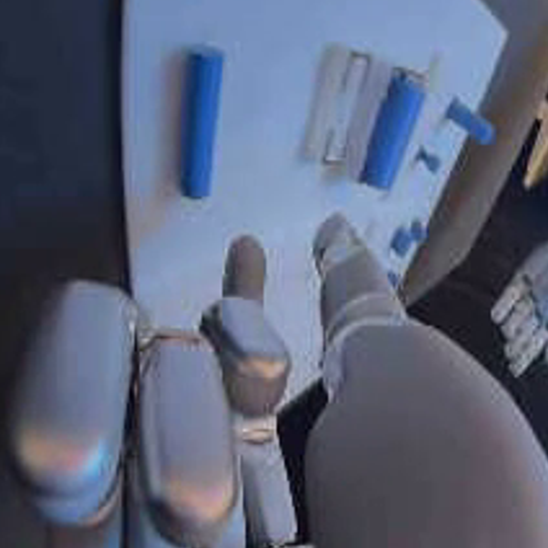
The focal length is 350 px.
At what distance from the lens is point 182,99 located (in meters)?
0.14

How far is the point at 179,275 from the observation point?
18.7 cm

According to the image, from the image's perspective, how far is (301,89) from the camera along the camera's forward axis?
180 millimetres

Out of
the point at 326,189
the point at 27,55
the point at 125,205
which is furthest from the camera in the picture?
the point at 326,189

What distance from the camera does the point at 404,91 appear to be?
19.5 cm

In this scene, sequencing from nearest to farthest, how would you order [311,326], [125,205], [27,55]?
[27,55] < [125,205] < [311,326]

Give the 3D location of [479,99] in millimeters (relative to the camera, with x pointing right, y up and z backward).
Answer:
(229, 169, -342)

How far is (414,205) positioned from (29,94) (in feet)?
1.16

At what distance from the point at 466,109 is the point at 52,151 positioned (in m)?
0.31

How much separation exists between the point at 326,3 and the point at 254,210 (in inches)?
3.92

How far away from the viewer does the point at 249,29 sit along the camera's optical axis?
5.59 inches

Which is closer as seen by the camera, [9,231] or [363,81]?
[9,231]

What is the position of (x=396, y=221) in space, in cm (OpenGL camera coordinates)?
(12.7, 4.7, -34.9)

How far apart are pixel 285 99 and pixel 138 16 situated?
0.09m

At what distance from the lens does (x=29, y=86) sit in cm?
9.7

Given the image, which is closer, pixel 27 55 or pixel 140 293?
pixel 27 55

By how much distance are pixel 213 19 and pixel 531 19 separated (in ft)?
1.46

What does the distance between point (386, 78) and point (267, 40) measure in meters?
0.08

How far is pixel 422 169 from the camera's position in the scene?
32.4 cm

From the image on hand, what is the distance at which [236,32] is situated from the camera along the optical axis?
0.455 feet

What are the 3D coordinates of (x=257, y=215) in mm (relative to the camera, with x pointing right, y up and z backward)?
(-10, 28, -208)

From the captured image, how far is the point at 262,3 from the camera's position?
0.14 meters
